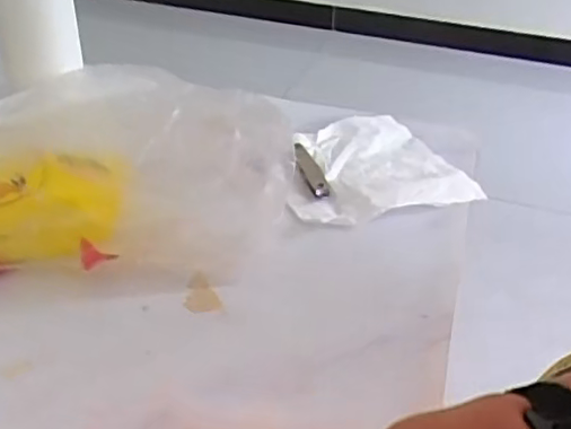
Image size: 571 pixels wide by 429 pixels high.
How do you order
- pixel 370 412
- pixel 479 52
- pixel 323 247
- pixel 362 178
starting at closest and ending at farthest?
pixel 370 412, pixel 323 247, pixel 362 178, pixel 479 52

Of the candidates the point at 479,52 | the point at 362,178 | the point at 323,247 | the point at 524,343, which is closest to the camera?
the point at 323,247

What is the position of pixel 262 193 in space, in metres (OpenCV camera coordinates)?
(-0.014, -0.013, 0.428)

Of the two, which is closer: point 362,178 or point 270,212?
point 270,212

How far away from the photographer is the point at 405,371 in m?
0.39

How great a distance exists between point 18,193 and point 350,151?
0.826 ft

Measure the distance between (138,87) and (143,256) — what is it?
0.406 ft

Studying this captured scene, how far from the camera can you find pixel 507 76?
51.86 inches

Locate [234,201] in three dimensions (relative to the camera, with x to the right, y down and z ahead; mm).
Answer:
(-32, -8, 431)

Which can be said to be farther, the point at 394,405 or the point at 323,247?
the point at 323,247

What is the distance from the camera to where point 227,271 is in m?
0.44

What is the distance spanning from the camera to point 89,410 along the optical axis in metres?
0.37

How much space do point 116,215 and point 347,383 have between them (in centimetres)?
17.6

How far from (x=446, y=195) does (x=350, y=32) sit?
93.6 centimetres

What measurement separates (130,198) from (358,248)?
0.16 meters

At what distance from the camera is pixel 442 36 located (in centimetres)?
129.3

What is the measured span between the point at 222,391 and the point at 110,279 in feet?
0.36

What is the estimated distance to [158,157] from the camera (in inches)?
16.76

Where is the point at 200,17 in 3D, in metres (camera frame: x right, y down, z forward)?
(-0.184, -0.427, 1.460)

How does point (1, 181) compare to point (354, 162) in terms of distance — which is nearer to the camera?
point (1, 181)

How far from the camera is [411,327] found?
414 mm

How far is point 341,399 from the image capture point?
37.0 cm

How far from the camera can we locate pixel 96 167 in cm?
44.6
